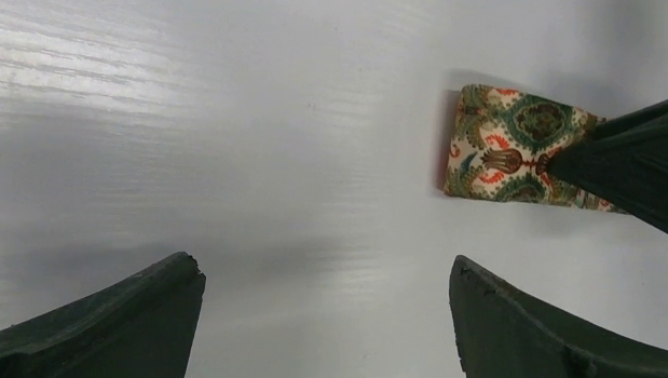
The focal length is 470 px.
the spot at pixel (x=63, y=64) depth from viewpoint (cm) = 15
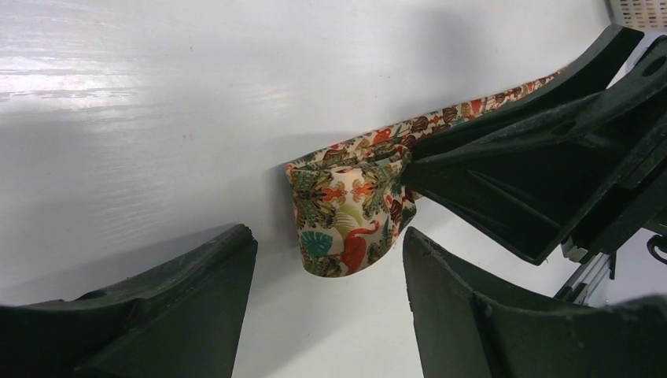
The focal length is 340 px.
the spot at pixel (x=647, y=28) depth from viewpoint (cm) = 48
